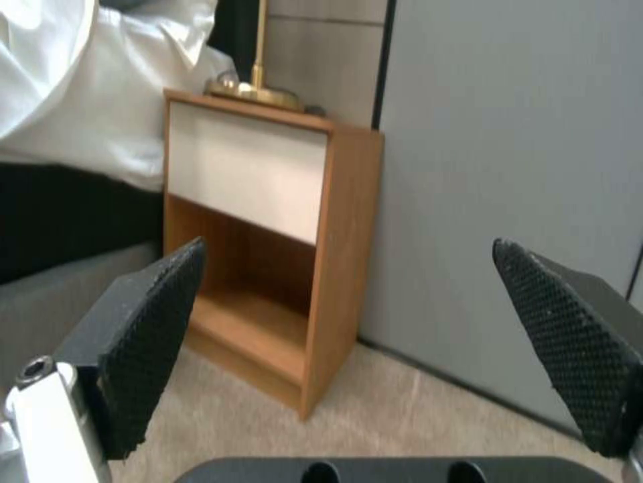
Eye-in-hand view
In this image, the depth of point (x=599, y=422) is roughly 75 millimetres.
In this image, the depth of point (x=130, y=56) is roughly 614 millimetres.
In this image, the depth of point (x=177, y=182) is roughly 723 millimetres.
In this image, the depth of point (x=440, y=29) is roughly 730 millimetres.
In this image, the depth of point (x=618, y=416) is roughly 71 millimetres.
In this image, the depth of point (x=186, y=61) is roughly 710 millimetres.
